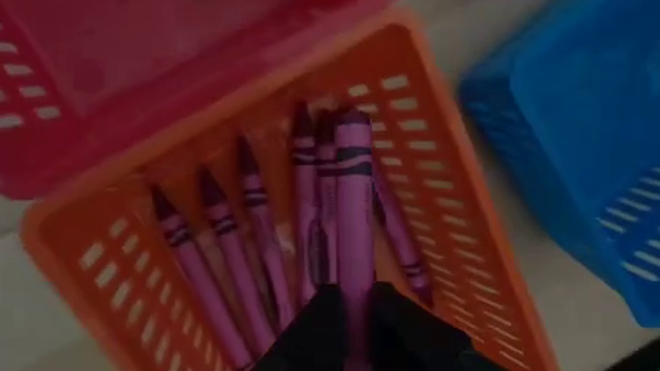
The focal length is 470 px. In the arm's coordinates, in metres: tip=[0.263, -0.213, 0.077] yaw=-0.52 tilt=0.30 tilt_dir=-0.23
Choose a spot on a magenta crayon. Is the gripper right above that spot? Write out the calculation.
Magenta crayon: pixel (352, 218)
Where the gripper would land: (289, 222)
Offset right in the picture ≈ -0.004 m
Offset up in the picture ≈ 0.023 m
Picture right, in the arm's axes = (cos(yaw), sin(yaw)) = (cos(-0.52), sin(-0.52)) = (0.868, -0.497)
Picture up, in the arm's axes = (-sin(yaw), cos(yaw)) = (0.497, 0.868)
Move = offset right × picture right + offset up × picture up = -0.004 × (0.868, -0.497) + 0.023 × (0.497, 0.868) = (0.008, 0.022) m
Target = tip + move = (0.263, -0.213) + (0.008, 0.022) = (0.271, -0.191) m
Distance to move = √(0.008² + 0.022²) = 0.023 m
Lined up (within 0.02 m)? 0.023 ≥ 0.02, so no
